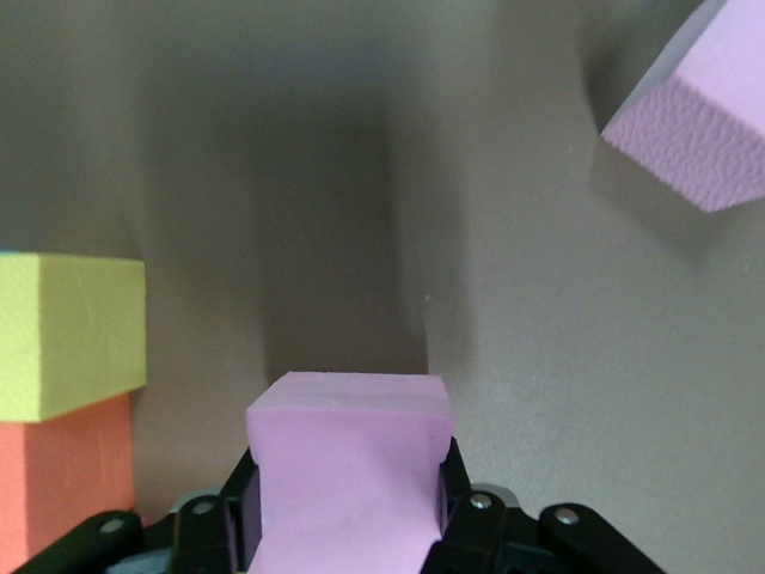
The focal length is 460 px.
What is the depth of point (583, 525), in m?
0.102
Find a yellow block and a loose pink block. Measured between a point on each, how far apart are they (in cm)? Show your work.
Yellow block: at (65, 334), depth ≈ 17.3 cm
Loose pink block: at (699, 113), depth ≈ 15.6 cm
Difference across the image ≈ 24.1 cm
Depth difference = 17.3 − 15.6 = 1.7 cm
Total distance = √(difference across the image² + depth difference²) = √(24.1² + 1.7²) = 24.2 cm
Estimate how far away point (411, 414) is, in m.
0.133
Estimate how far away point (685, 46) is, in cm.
16.1
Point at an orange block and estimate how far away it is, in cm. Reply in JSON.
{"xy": [53, 480], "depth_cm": 17.5}
